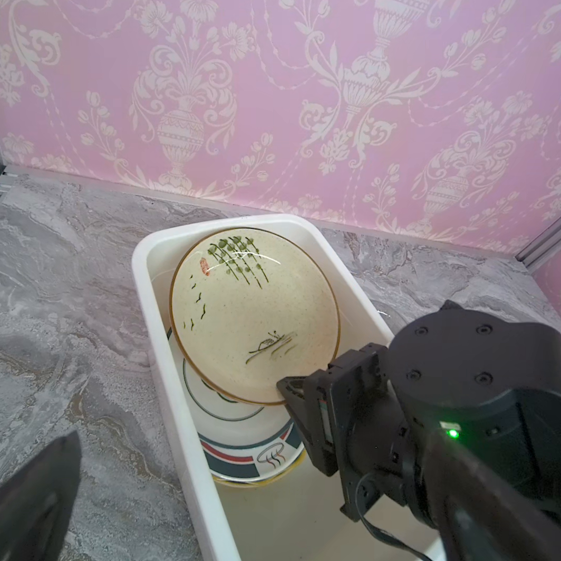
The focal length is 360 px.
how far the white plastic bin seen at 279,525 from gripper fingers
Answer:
Roughly 14.8 inches
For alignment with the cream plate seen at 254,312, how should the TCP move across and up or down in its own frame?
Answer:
Right: 0.2 inches and down: 5.5 inches
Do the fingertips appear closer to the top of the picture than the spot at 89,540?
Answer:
Yes
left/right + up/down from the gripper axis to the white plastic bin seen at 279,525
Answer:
Right: 1.3 inches and down: 13.4 inches
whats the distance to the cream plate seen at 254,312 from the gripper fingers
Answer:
Roughly 11.3 inches
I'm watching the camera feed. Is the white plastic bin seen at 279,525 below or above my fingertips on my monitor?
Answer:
Below
